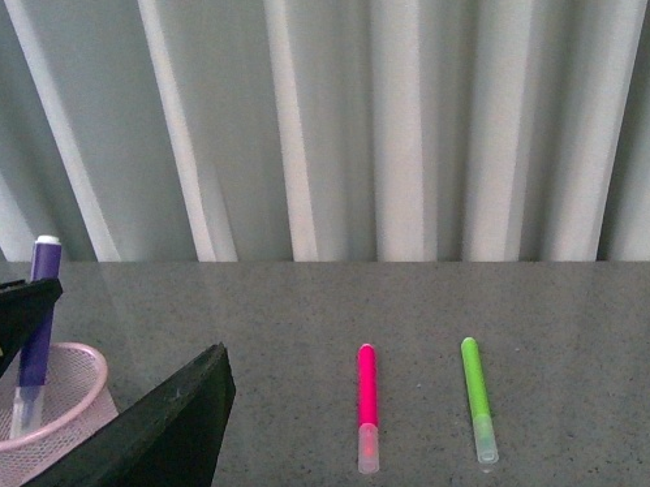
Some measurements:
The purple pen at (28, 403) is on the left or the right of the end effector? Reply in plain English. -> To grasp the purple pen at (28, 403), the jaws have to slide left.
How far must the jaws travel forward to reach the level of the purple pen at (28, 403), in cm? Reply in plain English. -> Along the gripper's pointing direction, the purple pen at (28, 403) lies ahead of the fingertips by 16.5 centimeters.
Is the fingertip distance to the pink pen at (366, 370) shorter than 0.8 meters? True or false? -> True.
